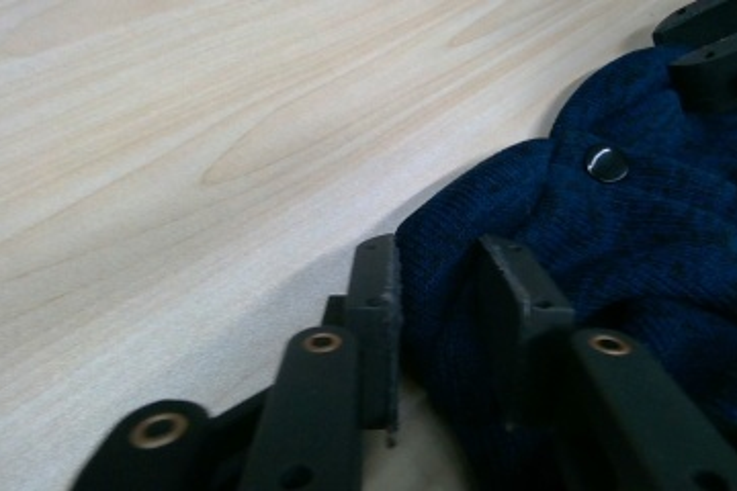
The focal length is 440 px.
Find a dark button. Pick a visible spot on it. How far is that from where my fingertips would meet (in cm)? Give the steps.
Where the fingertips would meet: at (439, 271), depth ≈ 11.2 cm
Dark button: at (604, 158), depth ≈ 11.5 cm
Forward = object depth - fingertip depth = 11.5 - 11.2 = 0.3 cm
Right of the fingertips ≈ 4.3 cm
Down from the fingertips ≈ -2.9 cm
Total distance = sqrt(forward^2 + right^2 + down^2) = sqrt(0.3^2 + 4.3^2 + (-2.9)^2) = 5.2 cm
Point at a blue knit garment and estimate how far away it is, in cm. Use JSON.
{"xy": [684, 250], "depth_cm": 9.4}
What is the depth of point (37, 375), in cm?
9.2
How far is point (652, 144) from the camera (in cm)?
12.8
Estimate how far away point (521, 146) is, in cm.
11.1
